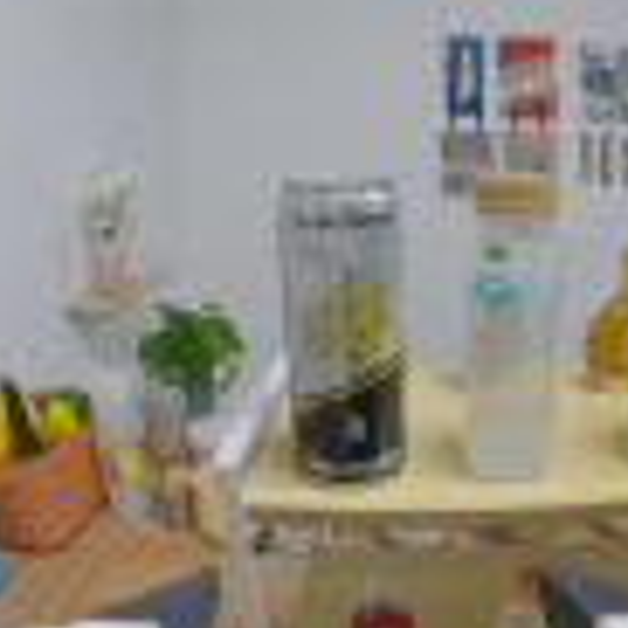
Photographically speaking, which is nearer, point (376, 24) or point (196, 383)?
point (196, 383)

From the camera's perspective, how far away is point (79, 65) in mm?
1394

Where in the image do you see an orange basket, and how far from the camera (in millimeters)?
(31, 479), 678 millimeters

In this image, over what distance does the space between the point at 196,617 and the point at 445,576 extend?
383 mm

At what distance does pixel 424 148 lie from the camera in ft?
6.440

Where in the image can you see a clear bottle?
[507,334]

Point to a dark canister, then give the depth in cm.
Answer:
[341, 334], 25.8 cm

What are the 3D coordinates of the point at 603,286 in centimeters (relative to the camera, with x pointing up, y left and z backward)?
(9.1, -102.0, -196.2)

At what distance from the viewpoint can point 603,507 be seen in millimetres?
246

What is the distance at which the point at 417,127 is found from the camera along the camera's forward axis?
1.951 meters

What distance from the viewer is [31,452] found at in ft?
2.253

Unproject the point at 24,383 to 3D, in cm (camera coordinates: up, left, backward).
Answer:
(-16.0, 65.7, -124.9)

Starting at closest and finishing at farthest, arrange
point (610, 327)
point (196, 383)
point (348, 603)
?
point (610, 327) < point (348, 603) < point (196, 383)

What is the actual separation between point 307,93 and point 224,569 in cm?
167.8

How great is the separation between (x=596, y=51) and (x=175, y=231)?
1622mm

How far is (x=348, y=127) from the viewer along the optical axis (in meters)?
1.992

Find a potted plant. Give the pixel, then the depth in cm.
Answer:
[189, 348], 150.3 cm

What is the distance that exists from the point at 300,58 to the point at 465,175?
70.5 cm

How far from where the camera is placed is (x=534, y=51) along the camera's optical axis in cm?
181.2

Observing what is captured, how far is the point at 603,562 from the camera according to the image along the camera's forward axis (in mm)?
429

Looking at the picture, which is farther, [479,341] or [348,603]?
[348,603]
